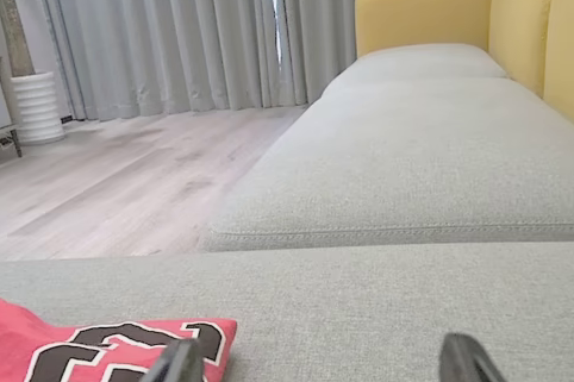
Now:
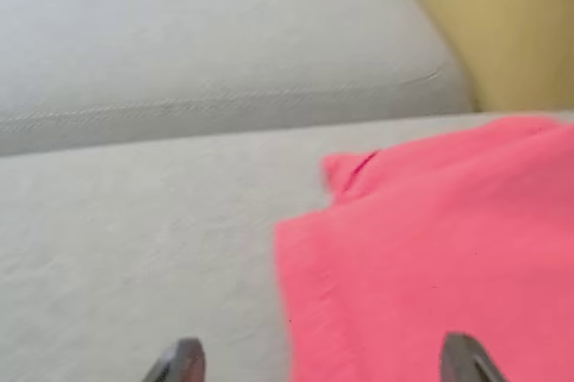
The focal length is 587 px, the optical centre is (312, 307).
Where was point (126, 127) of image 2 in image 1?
[406, 240]
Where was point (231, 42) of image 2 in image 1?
[485, 187]
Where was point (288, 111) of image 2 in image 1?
[533, 236]
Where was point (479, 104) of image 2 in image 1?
out of view
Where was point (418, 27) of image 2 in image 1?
out of view
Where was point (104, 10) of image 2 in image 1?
[381, 163]
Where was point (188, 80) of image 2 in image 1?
[455, 210]
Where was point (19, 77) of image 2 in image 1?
[329, 203]
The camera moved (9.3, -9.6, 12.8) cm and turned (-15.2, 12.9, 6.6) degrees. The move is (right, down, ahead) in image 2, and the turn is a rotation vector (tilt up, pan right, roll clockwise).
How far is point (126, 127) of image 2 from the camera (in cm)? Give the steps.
Match in image 1: (406, 240)
Lens distortion: small
Without the rotation = (406, 240) rotated by (15.2, -12.9, -6.6) degrees = (256, 71)
Shift in x = 256 - 126 = 130 px
Pixels from centre = 256 - 312 = -56 px
Depth = (focal length * move right - pixels from centre * move ahead) / shift = (587 * 9.3 - (-56) * 12.8) / 130 = (5459.1 - (-716.8)) / 130 = 6175.9 / 130 = 47.5 cm
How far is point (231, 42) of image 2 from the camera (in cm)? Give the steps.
Match in image 1: (485, 187)
Lens distortion: small
Without the rotation = (485, 187) rotated by (15.2, -12.9, -6.6) degrees = (333, 6)
Shift in x = 333 - 231 = 102 px
Pixels from centre = 333 - 312 = 21 px
Depth = (focal length * move right - pixels from centre * move ahead) / shift = (587 * 9.3 - 21 * 12.8) / 102 = (5459.1 - 268.8) / 102 = 5190.3 / 102 = 50.9 cm
